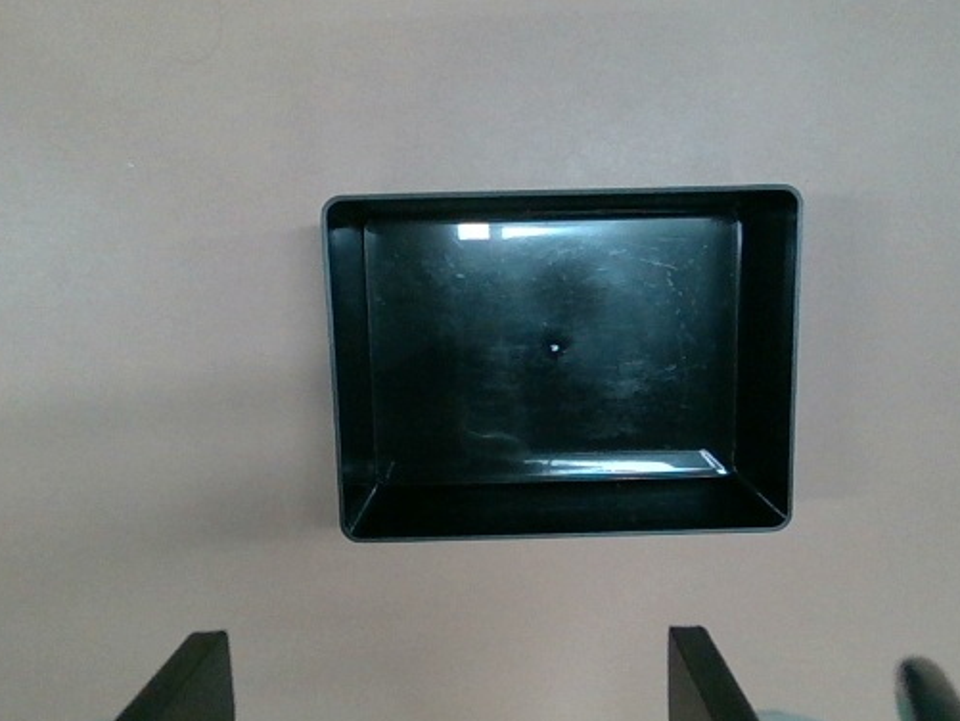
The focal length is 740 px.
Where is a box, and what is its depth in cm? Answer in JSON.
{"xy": [562, 365], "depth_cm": 61.3}
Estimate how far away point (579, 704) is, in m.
0.659
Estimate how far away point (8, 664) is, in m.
0.653
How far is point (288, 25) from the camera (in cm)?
57.2
